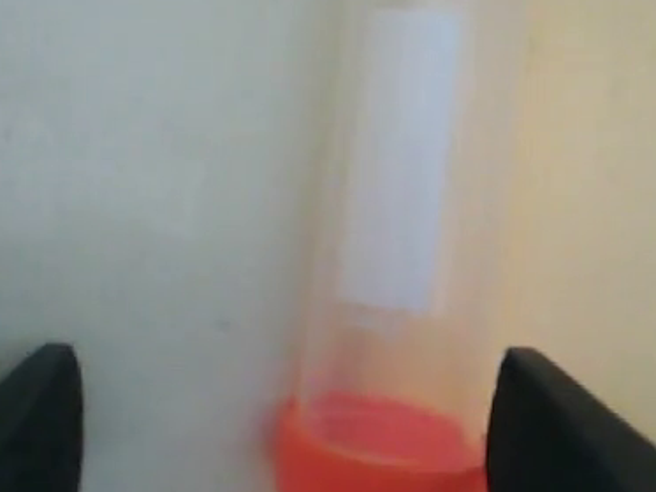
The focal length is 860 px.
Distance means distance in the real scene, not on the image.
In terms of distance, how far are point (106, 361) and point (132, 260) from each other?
1.4 cm

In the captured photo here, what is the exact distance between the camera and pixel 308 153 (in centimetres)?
13.0

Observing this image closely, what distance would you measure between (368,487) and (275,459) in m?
0.020

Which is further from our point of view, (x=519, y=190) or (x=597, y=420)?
(x=519, y=190)

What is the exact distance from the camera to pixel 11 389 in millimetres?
101

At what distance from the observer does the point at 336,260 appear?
0.134 m

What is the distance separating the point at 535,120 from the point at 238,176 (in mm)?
50

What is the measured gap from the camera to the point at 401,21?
13.4 cm

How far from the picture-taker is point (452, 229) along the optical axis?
0.142m

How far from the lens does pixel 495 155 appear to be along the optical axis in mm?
145

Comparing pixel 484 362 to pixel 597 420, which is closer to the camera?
pixel 597 420

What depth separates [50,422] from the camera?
0.338ft

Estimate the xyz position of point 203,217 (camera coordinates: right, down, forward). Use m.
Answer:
(-0.018, -0.004, 0.123)

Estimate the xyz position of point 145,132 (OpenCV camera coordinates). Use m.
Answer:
(-0.025, -0.016, 0.117)

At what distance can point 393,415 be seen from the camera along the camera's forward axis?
5.24 inches

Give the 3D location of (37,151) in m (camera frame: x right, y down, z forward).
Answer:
(-0.038, -0.012, 0.110)

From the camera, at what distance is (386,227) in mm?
136

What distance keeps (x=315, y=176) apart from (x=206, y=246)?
2.0cm

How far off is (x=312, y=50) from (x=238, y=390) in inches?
2.03
